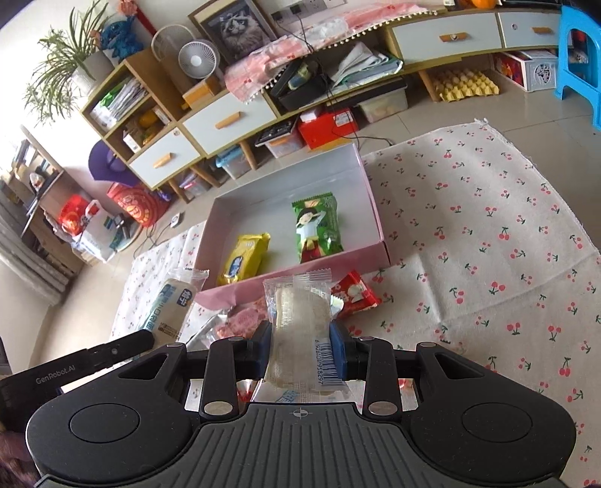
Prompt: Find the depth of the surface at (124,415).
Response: approx. 0.046 m

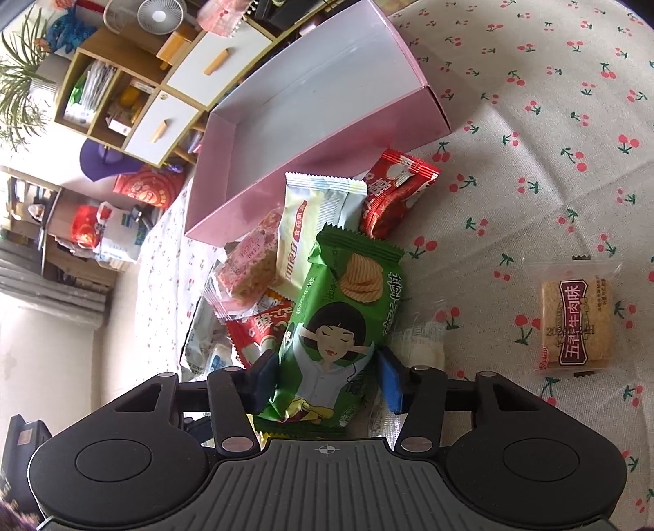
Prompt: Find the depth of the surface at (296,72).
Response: approx. 0.290 m

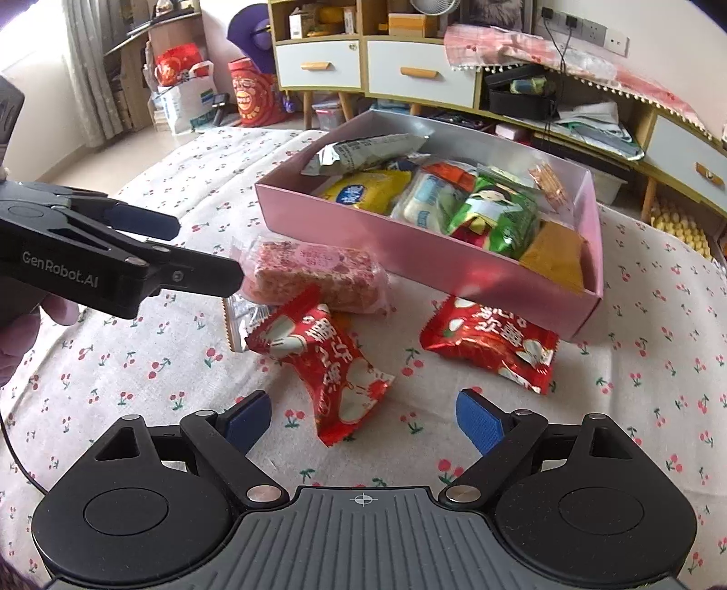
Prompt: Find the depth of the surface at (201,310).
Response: approx. 0.215 m

